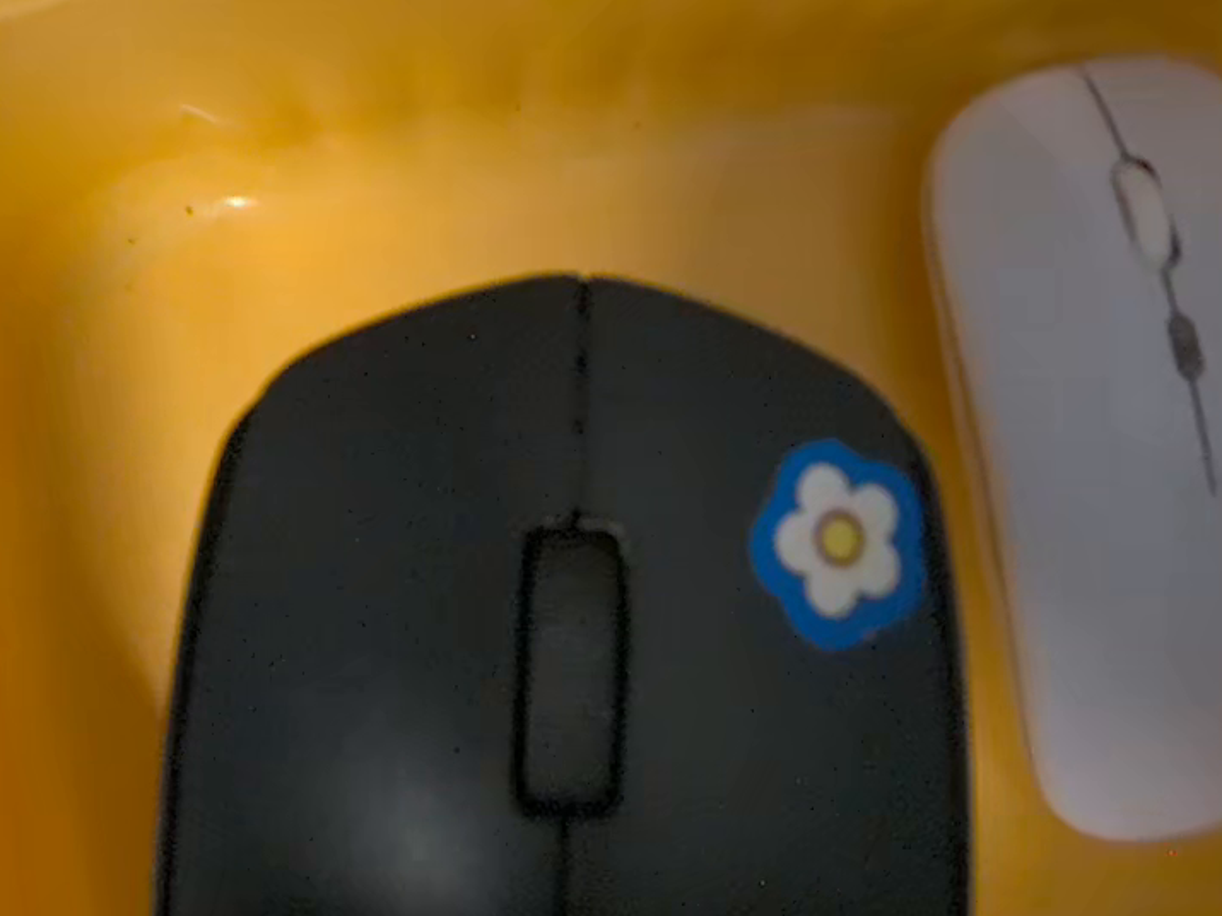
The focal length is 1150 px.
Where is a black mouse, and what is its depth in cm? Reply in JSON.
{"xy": [566, 807], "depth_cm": 7.1}
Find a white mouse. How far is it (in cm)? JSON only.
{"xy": [1157, 393], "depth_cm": 16.5}
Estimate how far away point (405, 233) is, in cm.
17.6
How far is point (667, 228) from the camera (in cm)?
17.9
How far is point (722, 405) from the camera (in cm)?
7.5
